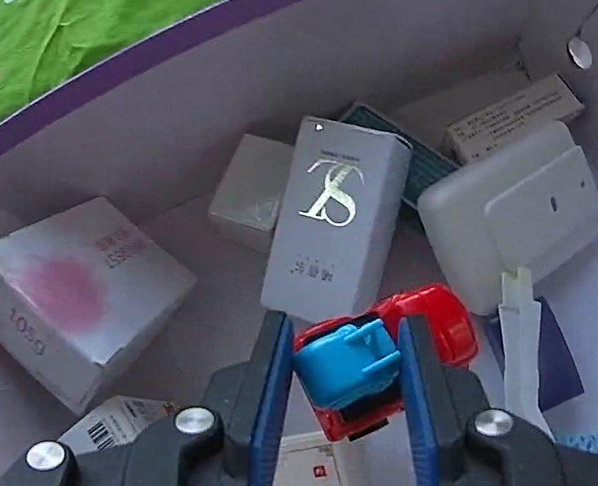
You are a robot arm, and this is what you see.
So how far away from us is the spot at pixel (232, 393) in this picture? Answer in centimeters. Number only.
8.8

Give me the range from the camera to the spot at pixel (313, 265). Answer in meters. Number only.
0.207

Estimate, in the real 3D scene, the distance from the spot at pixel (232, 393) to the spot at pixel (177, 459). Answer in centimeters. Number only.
2.0

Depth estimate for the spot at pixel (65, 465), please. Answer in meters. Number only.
0.068

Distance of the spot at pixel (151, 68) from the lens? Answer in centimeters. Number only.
17.9

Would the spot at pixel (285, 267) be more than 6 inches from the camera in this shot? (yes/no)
yes

